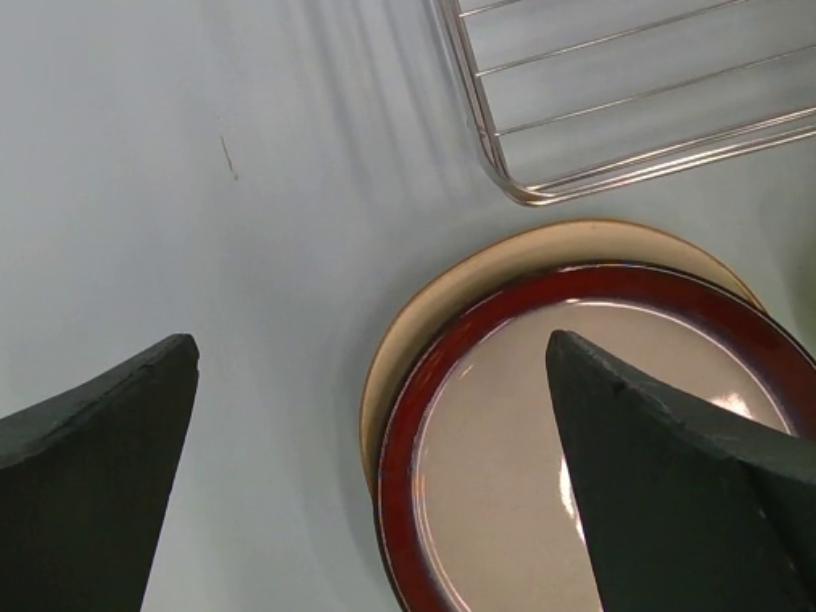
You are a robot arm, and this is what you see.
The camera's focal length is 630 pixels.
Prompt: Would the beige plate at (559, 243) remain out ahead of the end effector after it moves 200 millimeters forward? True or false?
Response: false

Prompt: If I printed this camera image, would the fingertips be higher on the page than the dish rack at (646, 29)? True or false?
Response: False.

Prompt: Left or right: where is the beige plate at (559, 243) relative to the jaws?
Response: The answer is right.

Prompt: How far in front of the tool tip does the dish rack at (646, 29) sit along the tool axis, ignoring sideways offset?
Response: 20.3 centimeters forward.

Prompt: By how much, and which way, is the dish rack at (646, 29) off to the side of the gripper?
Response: About 13.4 centimeters to the right.

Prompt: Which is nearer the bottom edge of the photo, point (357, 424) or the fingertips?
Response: Point (357, 424) is closer to the bottom edge than the fingertips.

